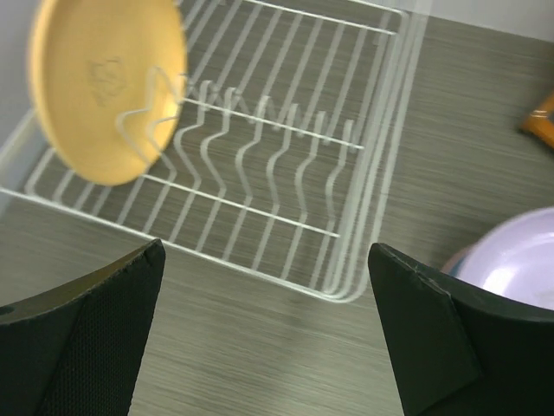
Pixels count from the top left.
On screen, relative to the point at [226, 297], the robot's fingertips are higher.
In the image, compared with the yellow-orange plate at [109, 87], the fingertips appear lower.
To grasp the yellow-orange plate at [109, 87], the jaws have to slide left.
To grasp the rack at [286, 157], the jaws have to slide right.
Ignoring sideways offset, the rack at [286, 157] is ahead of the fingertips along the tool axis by 0.225 m.
